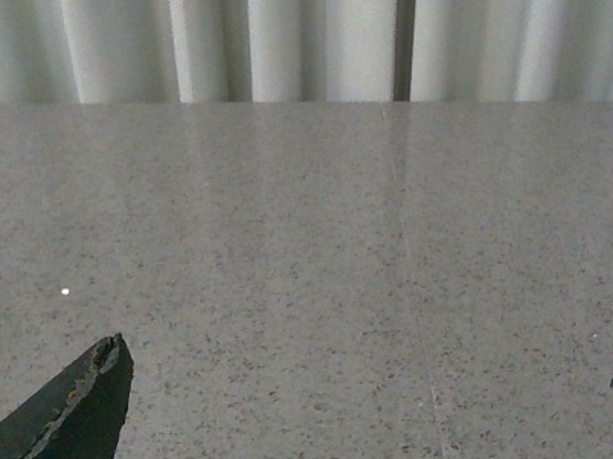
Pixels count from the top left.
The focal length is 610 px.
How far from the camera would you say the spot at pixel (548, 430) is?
285 mm
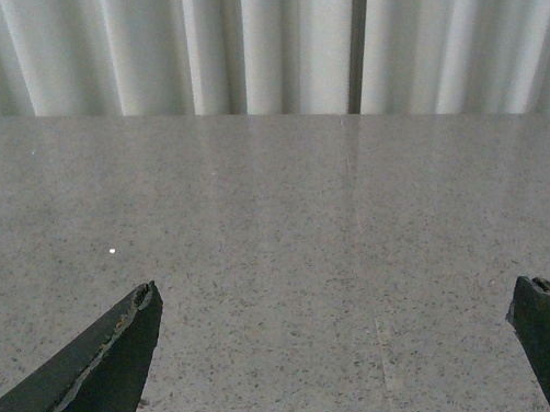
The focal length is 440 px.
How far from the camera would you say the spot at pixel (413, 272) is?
348 mm
